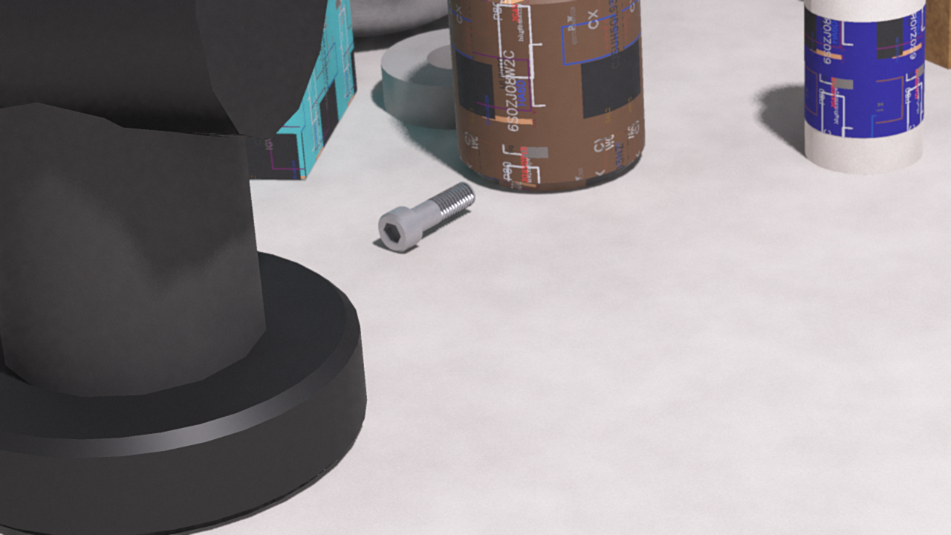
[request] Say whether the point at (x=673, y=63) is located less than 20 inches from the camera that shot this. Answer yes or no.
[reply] no
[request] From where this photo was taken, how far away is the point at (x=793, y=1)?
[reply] 44.6 inches
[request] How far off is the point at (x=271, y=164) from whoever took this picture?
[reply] 38.6 inches
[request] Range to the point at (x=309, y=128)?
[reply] 38.7 inches
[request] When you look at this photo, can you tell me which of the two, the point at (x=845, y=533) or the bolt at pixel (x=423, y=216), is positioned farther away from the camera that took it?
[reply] the bolt at pixel (x=423, y=216)
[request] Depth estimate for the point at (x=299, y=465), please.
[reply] 29.7 inches
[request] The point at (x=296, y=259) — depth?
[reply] 36.0 inches
